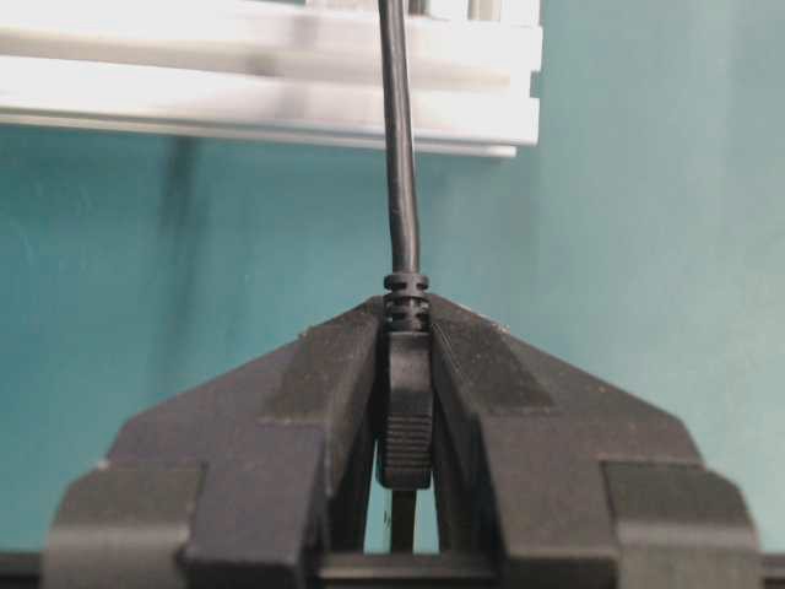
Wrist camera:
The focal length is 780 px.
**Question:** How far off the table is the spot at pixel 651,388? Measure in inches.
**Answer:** Roughly 0.0 inches

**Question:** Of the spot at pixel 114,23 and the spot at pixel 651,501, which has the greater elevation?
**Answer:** The spot at pixel 651,501

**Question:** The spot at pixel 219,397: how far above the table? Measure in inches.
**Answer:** Roughly 5.6 inches

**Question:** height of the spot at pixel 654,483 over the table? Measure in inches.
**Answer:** Roughly 6.4 inches

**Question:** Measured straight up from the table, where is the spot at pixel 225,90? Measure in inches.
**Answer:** Roughly 1.0 inches

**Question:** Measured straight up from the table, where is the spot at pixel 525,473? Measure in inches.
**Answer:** Roughly 6.3 inches

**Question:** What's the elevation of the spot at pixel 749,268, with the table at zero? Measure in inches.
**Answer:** Roughly 0.0 inches

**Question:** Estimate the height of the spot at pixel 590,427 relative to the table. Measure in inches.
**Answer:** Roughly 6.1 inches

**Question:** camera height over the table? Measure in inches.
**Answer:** Roughly 8.6 inches

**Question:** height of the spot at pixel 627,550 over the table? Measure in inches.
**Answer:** Roughly 6.6 inches

